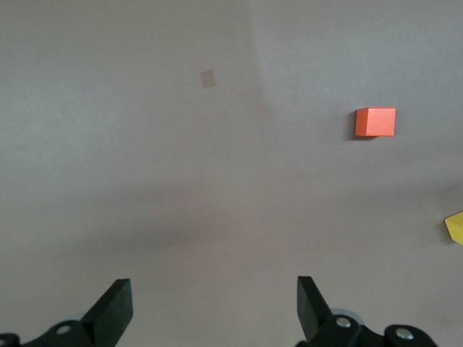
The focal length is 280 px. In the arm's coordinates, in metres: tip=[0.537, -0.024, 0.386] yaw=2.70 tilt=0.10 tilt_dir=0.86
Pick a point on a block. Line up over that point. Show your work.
Block: at (375, 121)
Going straight down, the gripper lands at: (233, 171)
Error right in the image ≈ 0.249 m
Error up in the image ≈ 0.094 m
Image right, in the arm's axes = (cos(yaw), sin(yaw)) = (cos(2.70), sin(2.70)) = (-0.904, 0.427)
Image up, in the arm's axes = (-sin(yaw), cos(yaw)) = (-0.427, -0.904)
Move = error right × image right + error up × image up = 0.249 × (-0.904, 0.427) + 0.094 × (-0.427, -0.904) = (-0.265, 0.021) m
Target = tip + move = (0.537, -0.024) + (-0.265, 0.021) = (0.272, -0.003) m
Distance to move = √((-0.265)² + 0.021²) = 0.266 m
Already lined up (within 0.02 m)? 0.266 ≥ 0.02, so no
